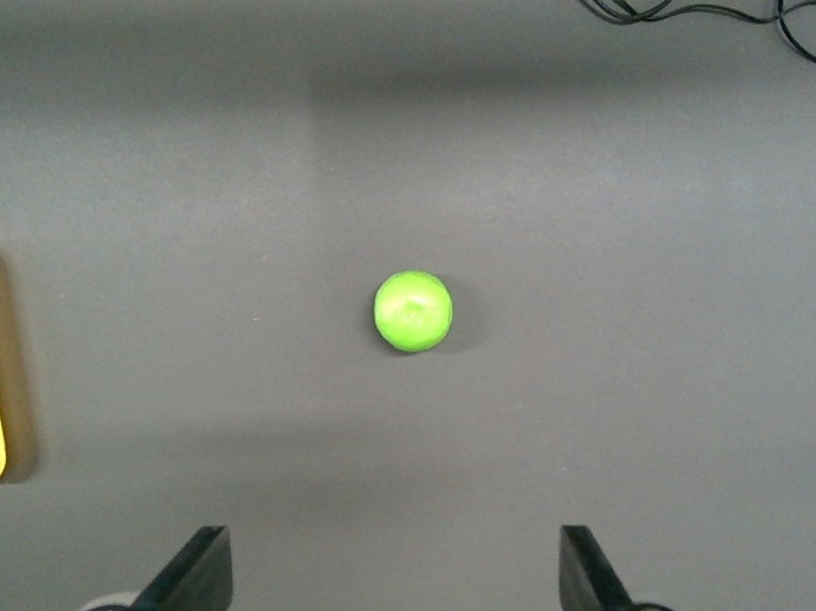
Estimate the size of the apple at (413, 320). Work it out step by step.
Physical size: about 7.7 cm
Edge pixels: (413, 271), (413, 352)
Apparent size = 352 - 271 = 81 px
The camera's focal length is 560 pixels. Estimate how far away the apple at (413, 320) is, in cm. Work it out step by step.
Distance = focal length * physical size / apparent size = 560 * 7.7 / 81 = 53.2 cm
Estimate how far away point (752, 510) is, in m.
0.61
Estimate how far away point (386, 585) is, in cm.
63.6
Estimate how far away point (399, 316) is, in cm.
51.8
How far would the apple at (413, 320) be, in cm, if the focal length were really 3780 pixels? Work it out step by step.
Distance = focal length * physical size / apparent size = 3780 * 7.7 / 81 = 359.3 cm
